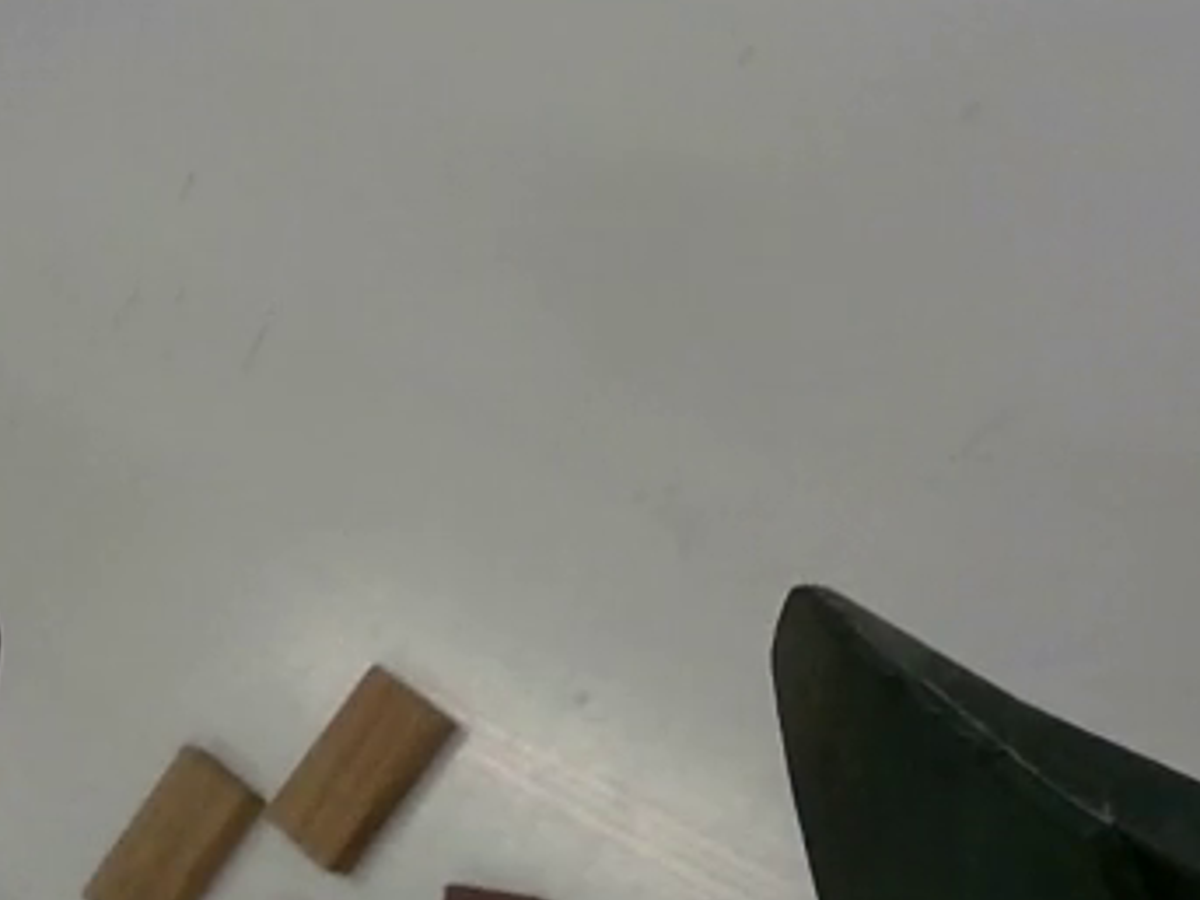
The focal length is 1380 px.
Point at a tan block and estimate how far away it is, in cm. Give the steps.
Position in the image: (362, 768)
Opposite edges: (297, 849), (418, 694)
Apparent span = √((418 − 297)² + (849 − 694)²) = 197 px
Actual span ≈ 6.0 cm
Distance from the camera = focal length × actual span / apparent span = 1380 × 6.0 / 197 = 42.0 cm
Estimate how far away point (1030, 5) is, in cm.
45.4
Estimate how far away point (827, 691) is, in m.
0.132
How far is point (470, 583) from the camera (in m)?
0.448
